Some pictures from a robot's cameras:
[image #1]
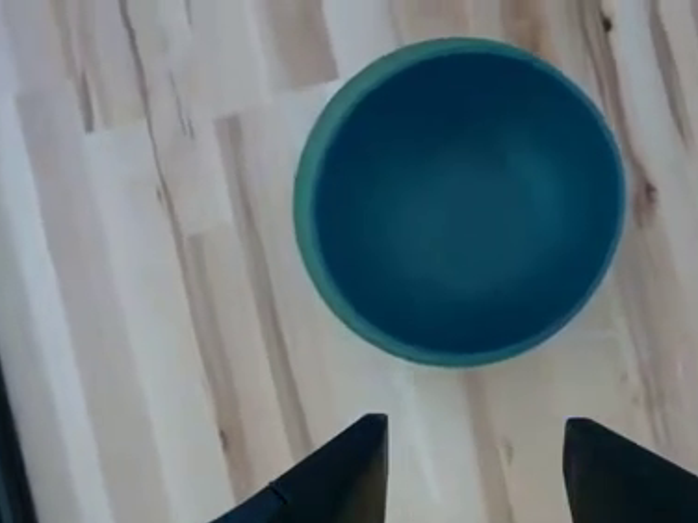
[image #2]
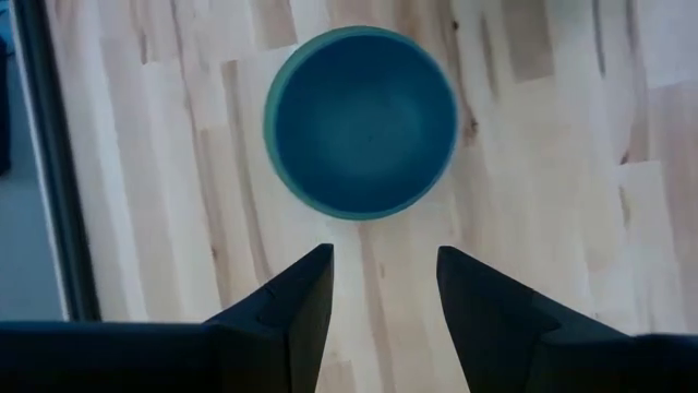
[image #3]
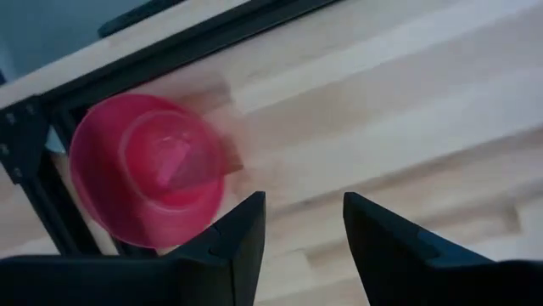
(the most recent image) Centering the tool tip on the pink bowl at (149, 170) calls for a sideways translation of 120 mm left.
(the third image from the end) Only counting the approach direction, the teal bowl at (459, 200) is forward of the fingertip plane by 247 mm.
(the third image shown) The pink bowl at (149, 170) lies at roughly 241 mm from the camera.
